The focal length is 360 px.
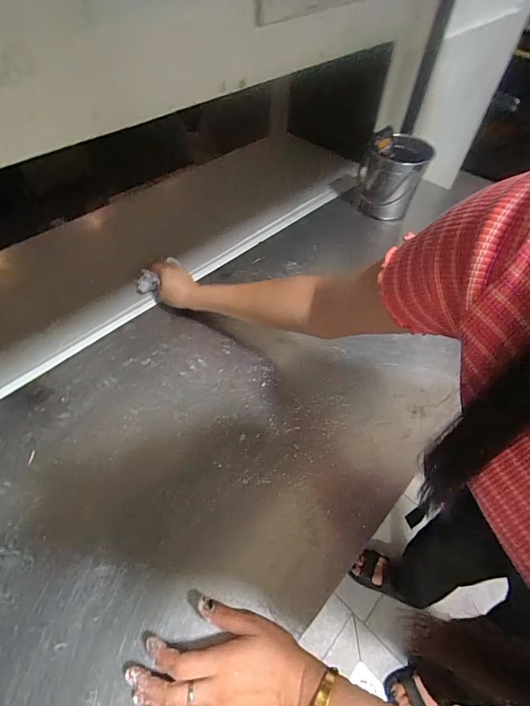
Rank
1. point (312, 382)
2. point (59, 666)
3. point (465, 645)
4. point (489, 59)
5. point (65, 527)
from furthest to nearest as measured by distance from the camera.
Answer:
point (489, 59)
point (465, 645)
point (312, 382)
point (65, 527)
point (59, 666)

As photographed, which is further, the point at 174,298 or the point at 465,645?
the point at 465,645

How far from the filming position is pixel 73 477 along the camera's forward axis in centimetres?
44.9

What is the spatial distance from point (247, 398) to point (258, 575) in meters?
0.221

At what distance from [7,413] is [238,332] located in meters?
0.349

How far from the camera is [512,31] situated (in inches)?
41.43

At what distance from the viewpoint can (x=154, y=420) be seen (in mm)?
502

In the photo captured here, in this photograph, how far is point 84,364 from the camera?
1.814 feet

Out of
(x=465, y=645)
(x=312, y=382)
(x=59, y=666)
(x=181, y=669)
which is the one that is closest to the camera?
(x=181, y=669)

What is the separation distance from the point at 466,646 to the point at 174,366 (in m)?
1.108

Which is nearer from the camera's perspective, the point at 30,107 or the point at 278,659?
the point at 278,659

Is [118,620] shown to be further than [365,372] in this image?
No

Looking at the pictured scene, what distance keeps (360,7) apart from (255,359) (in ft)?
2.100

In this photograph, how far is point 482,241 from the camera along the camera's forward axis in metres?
0.226

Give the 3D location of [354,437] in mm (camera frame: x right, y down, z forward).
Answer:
(122, 117, 499)

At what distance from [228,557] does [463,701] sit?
963 millimetres

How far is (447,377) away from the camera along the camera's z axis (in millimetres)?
554

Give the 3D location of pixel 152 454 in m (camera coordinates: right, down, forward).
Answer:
(-0.145, 0.131, 0.467)

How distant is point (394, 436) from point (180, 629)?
33.8cm

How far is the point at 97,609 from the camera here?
372mm

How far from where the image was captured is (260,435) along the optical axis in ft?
1.622

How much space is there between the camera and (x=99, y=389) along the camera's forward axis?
1.732ft

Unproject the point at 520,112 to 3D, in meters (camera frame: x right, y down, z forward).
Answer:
(1.340, -1.260, 1.903)
